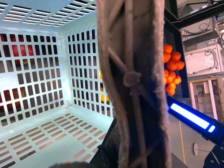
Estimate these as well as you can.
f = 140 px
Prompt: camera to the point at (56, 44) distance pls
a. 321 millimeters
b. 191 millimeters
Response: a. 321 millimeters

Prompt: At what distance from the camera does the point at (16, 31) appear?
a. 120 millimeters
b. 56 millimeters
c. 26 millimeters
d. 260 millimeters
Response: d. 260 millimeters

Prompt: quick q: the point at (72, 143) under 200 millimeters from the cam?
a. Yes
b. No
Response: b. No

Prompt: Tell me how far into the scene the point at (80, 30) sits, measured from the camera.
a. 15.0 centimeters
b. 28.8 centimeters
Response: b. 28.8 centimeters

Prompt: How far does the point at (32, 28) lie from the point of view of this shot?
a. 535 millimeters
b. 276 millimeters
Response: b. 276 millimeters

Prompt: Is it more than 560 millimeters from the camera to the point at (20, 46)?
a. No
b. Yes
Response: a. No

